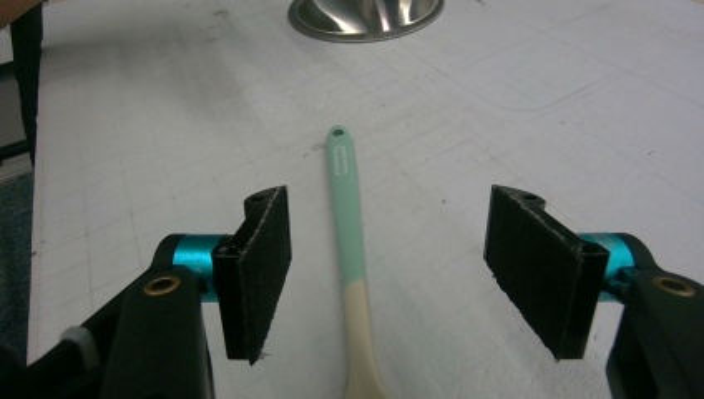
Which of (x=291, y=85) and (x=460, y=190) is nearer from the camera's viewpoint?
(x=460, y=190)

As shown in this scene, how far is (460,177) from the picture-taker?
0.198 m

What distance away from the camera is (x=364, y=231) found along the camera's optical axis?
0.180 metres

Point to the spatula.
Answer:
[346,216]

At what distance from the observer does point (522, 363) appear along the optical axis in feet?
0.445

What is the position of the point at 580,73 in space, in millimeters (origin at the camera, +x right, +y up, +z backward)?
(159, 87, -250)

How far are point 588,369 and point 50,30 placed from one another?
0.529 m

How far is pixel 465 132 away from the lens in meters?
0.221

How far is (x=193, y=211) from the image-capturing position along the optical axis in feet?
0.650

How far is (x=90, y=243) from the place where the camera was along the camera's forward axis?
0.190 meters

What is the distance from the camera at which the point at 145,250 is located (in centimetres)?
18.4

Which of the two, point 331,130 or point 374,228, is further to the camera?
point 331,130

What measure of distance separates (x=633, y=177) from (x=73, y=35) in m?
0.489

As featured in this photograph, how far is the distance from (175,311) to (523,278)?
0.073 metres

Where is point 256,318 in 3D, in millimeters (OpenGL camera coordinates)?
(-20, -25, -74)

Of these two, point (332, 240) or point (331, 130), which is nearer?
point (332, 240)

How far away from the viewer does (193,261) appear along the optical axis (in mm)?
75

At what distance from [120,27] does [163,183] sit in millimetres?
258
